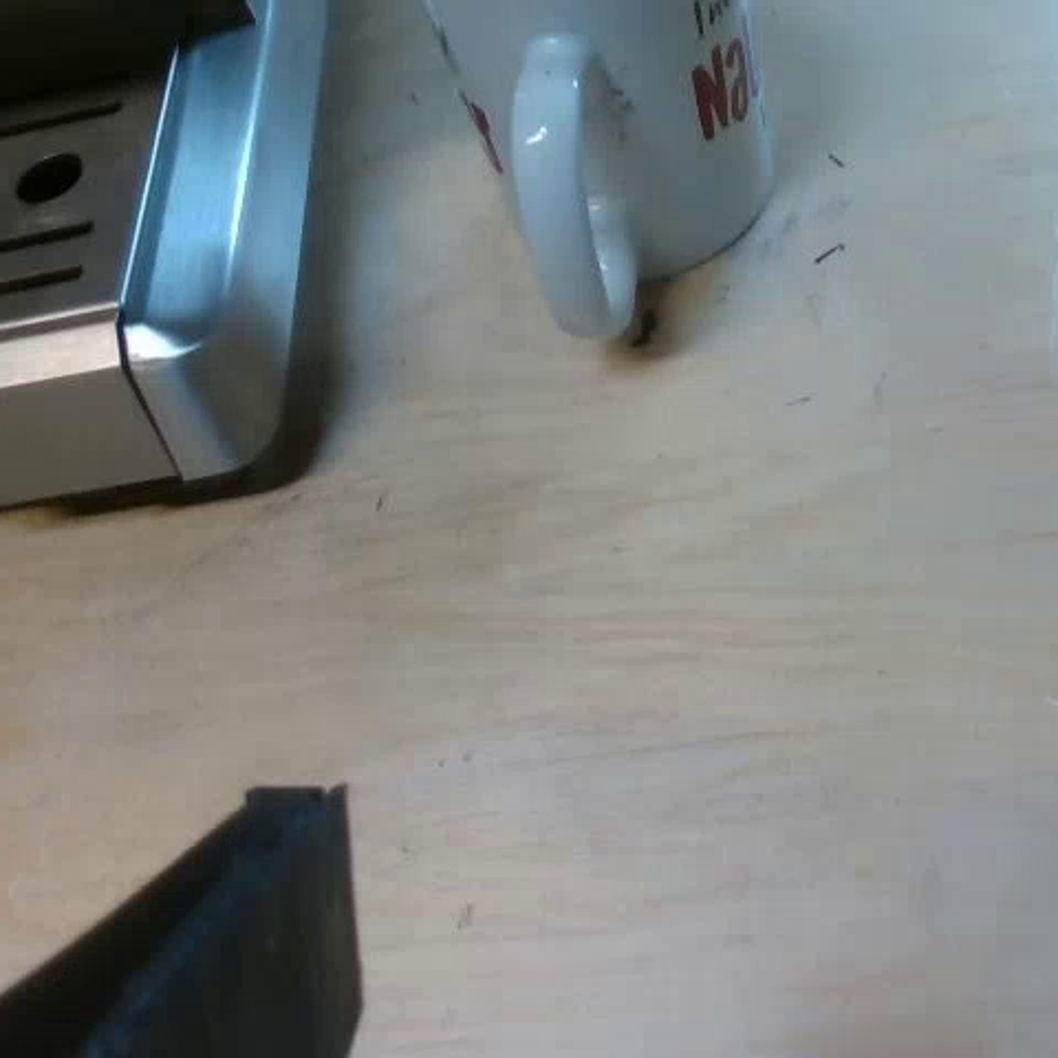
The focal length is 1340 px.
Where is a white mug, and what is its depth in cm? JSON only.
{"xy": [618, 111], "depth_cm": 33.1}
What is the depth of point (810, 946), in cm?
27.7
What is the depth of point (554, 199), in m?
0.307
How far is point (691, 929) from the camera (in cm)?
28.3
